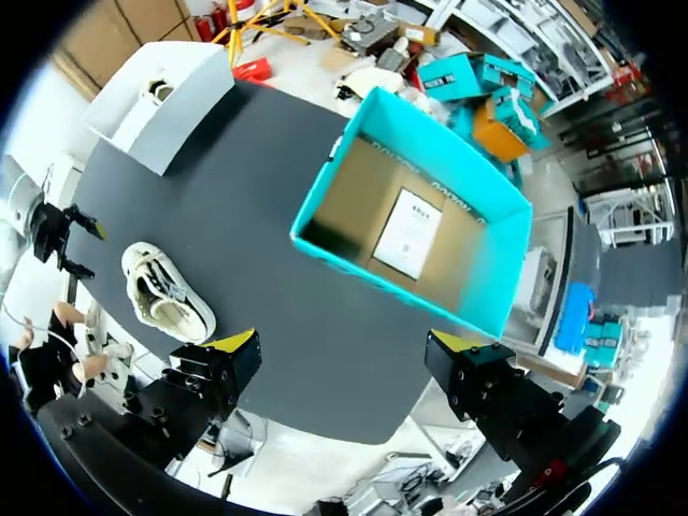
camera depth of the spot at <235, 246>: 398 mm
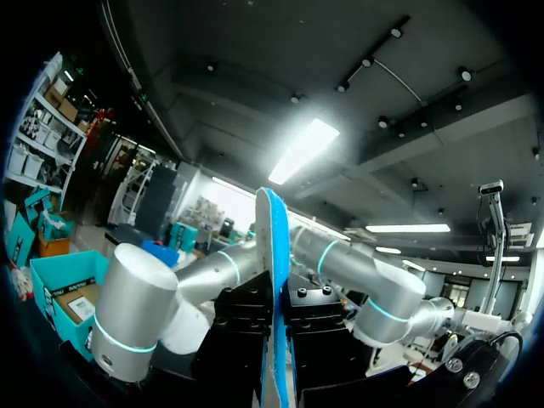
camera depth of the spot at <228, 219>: 6414 mm
